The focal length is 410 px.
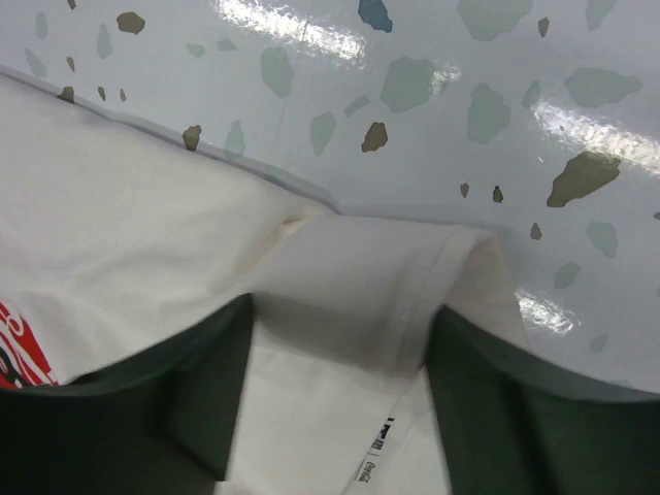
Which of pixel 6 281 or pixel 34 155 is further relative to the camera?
pixel 6 281

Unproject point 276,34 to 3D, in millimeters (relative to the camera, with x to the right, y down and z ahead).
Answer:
(-23, -83, 153)

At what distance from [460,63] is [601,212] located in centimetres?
7.1

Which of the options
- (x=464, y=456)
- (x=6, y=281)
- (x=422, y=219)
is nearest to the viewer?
(x=464, y=456)

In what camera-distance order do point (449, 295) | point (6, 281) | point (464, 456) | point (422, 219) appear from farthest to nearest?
point (6, 281), point (422, 219), point (449, 295), point (464, 456)

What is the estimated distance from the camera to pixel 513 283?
157 mm

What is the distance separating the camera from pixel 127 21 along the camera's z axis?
170 mm

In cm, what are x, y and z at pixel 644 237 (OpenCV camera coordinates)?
(10.6, -0.6, 13.9)

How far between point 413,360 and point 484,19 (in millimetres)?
115

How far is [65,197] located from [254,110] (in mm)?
124

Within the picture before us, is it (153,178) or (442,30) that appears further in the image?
(153,178)

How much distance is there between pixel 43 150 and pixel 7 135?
0.024m

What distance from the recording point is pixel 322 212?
0.171 meters

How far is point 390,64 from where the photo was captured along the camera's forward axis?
0.145m

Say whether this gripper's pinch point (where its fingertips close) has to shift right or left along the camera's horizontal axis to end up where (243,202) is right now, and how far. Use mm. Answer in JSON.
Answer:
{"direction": "left", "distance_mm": 41}

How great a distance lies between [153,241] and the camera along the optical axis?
0.205 m

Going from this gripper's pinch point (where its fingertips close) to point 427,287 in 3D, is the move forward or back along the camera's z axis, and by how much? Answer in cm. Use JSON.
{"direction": "back", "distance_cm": 2.0}

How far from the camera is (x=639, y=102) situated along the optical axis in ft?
0.415

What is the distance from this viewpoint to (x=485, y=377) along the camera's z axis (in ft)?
0.268

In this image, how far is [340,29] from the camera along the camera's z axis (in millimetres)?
146

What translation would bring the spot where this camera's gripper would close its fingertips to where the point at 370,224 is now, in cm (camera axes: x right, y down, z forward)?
(1.4, -2.9, 0.5)

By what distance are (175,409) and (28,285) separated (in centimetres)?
23.3

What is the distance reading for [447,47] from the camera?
0.452ft

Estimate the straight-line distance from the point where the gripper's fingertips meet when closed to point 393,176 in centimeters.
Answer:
5.4

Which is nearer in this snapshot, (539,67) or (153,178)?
(539,67)

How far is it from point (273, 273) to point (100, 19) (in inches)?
5.42

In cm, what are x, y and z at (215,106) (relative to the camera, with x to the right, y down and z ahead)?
(-5.2, -6.2, 17.1)
